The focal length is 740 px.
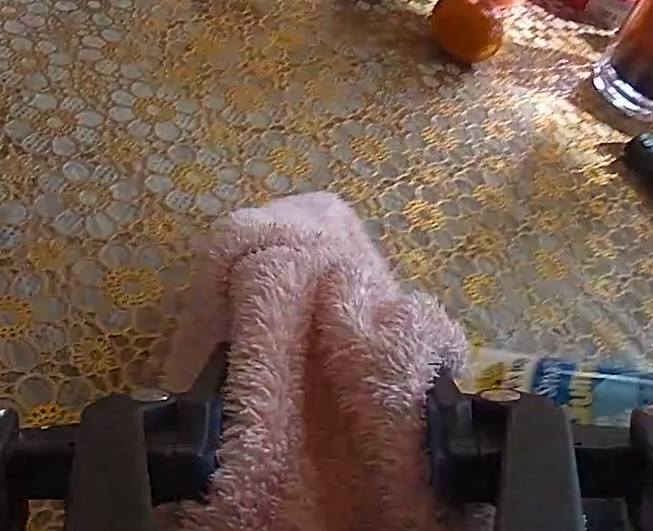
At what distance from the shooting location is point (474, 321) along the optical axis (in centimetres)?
31.4

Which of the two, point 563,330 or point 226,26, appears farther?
point 226,26

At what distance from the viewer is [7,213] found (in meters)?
0.264

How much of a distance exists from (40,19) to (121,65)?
5.5cm

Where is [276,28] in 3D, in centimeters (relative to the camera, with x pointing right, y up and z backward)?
(-2.9, 13.8, -41.5)

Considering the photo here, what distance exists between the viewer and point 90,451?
8.5 cm

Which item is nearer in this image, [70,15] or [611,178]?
[70,15]

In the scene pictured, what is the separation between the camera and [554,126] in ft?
1.490

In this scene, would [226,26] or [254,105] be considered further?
[226,26]

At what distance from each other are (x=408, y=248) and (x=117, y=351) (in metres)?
0.143

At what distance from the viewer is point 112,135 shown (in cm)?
31.2

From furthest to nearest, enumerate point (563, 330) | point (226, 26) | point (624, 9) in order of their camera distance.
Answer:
point (624, 9) → point (226, 26) → point (563, 330)

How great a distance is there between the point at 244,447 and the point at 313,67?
1.049ft

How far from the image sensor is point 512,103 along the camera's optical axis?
456 millimetres

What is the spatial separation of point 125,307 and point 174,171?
0.250 ft

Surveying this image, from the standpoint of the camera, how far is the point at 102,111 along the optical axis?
0.319 meters

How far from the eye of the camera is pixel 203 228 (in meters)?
0.296

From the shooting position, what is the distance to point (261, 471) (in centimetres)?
11.1

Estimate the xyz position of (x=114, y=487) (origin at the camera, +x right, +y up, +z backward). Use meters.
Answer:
(-0.023, -0.025, -0.078)

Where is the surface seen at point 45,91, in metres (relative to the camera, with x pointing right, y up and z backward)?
(-0.129, 0.077, -0.314)

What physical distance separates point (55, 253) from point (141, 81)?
0.388 ft

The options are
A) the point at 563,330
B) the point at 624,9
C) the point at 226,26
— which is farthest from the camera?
the point at 624,9

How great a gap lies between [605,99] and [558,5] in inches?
5.81
